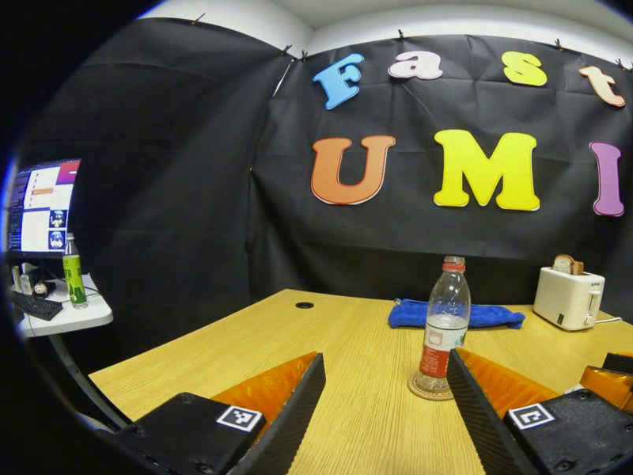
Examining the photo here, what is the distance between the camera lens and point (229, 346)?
39.3 cm

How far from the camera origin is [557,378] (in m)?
0.182

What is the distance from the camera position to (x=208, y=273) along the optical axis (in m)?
0.765

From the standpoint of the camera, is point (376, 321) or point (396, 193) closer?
point (376, 321)

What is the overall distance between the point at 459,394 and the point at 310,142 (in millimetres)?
915

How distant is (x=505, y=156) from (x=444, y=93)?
331 millimetres

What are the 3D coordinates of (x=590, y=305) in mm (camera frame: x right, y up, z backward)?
(558, -159, -272)

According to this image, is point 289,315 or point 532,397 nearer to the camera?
point 532,397

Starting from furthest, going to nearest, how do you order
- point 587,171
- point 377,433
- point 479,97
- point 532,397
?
point 479,97 → point 587,171 → point 377,433 → point 532,397

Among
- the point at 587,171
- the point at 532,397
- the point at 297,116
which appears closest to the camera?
the point at 532,397

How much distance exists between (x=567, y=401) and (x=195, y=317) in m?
0.866

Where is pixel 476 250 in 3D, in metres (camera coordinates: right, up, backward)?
(0.417, -0.036, -0.566)

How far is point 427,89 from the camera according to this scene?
67.3 centimetres

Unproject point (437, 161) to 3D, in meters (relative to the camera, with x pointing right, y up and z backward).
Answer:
(0.337, 0.260, -0.649)

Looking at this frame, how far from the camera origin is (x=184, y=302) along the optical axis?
700 mm

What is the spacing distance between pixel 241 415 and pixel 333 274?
703mm

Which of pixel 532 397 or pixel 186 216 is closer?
pixel 532 397

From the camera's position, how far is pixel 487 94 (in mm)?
573

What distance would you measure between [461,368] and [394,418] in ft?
0.606

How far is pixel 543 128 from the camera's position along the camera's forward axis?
481 millimetres

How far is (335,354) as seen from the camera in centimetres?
37.7

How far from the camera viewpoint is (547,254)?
1.551 feet

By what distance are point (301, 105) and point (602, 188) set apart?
112.7cm
